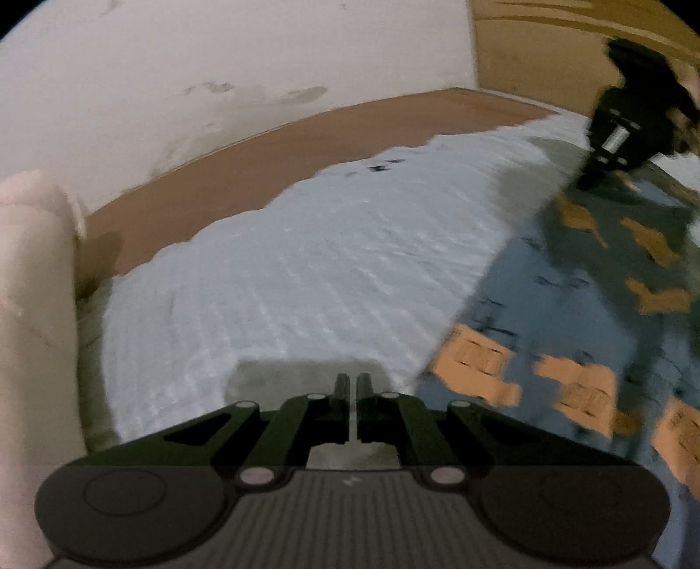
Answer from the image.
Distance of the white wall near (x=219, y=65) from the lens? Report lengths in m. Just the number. 0.806
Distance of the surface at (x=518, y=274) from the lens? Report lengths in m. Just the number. 0.226
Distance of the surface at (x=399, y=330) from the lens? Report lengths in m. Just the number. 0.221
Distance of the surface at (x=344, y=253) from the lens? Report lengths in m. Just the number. 0.291
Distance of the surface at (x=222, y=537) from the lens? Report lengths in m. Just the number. 0.040
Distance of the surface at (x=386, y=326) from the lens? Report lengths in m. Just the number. 0.226
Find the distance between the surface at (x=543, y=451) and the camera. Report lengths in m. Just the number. 0.063
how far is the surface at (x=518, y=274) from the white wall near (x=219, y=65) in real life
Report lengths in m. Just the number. 1.126
